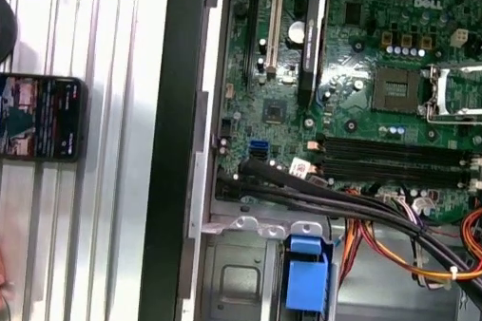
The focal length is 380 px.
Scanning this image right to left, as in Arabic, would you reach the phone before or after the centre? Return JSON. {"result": "after"}
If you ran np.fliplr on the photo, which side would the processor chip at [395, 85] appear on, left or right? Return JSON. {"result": "left"}
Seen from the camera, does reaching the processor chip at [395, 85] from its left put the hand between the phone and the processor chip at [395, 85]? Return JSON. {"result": "yes"}
